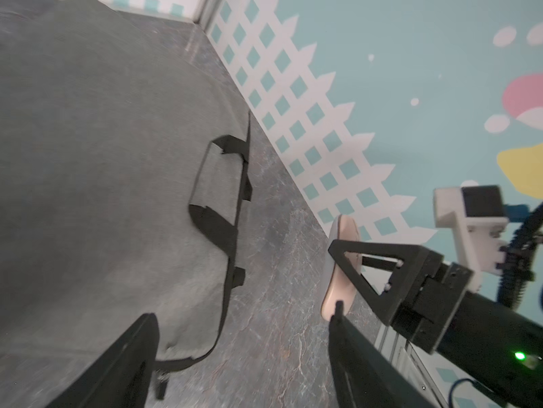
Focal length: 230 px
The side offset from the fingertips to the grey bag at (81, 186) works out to 0.155 m left.
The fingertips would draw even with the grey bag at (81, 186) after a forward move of 0.142 m.
